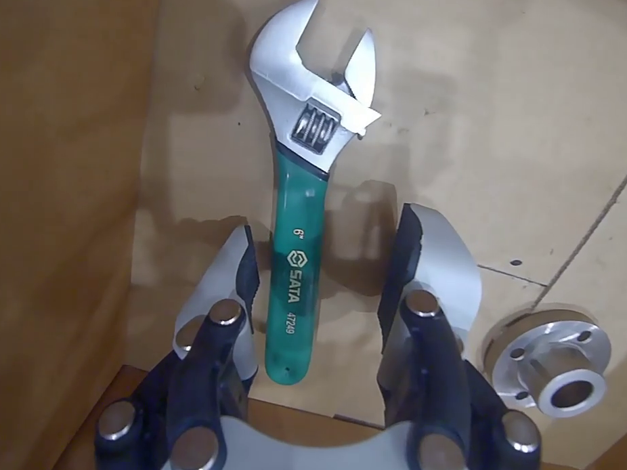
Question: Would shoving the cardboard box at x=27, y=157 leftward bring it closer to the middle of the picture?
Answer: No.

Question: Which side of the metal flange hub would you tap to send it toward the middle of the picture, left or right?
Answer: Right.

